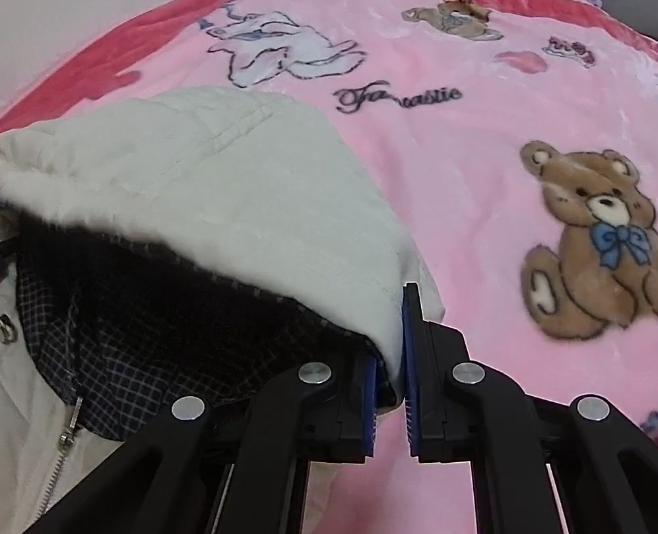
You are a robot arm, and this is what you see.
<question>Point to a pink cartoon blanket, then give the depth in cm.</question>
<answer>(522, 124), 36.8 centimetres</answer>
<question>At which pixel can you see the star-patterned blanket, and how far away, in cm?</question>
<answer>The camera can't see the star-patterned blanket from here.</answer>
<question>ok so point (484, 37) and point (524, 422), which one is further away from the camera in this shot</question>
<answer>point (484, 37)</answer>
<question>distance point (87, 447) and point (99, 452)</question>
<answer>~0.7 centimetres</answer>
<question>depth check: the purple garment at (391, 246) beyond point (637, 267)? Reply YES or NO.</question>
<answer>There isn't a purple garment in this view.</answer>
